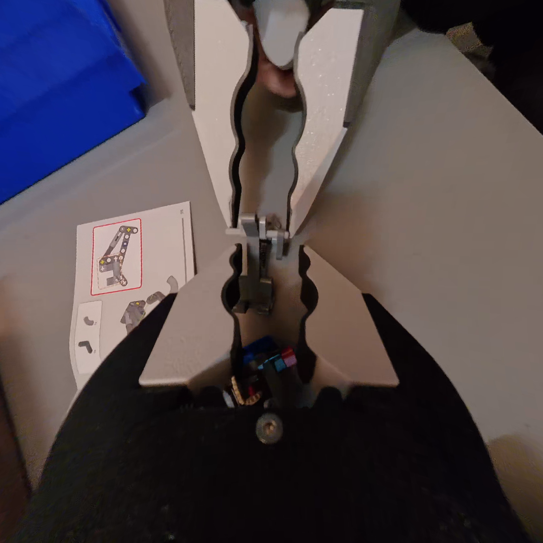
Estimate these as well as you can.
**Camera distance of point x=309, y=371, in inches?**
2.9

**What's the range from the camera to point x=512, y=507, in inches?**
5.1

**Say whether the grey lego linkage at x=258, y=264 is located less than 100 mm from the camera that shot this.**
No

